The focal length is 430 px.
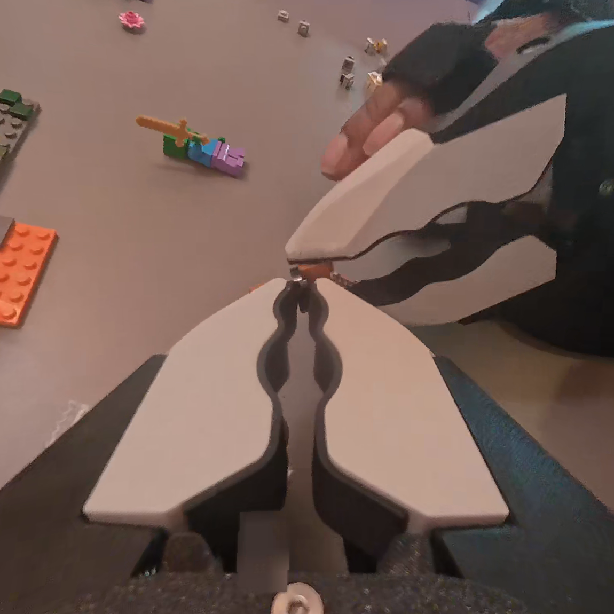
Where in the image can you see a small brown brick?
[314,270]

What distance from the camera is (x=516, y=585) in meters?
0.06

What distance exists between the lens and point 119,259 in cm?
19.8

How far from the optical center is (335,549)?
0.16m

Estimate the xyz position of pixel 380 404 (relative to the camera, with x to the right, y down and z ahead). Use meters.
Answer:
(0.014, 0.019, 0.082)

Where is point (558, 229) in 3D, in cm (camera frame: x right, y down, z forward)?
(9.2, -2.8, 15.9)

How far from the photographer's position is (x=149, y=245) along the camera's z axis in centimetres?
20.6

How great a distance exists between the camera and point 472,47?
5.10 inches

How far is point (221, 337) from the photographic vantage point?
9.9 cm

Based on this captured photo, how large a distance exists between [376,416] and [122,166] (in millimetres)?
205

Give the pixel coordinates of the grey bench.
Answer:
(125, 247)

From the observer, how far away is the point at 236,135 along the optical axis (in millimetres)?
262

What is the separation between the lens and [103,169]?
22.2 cm
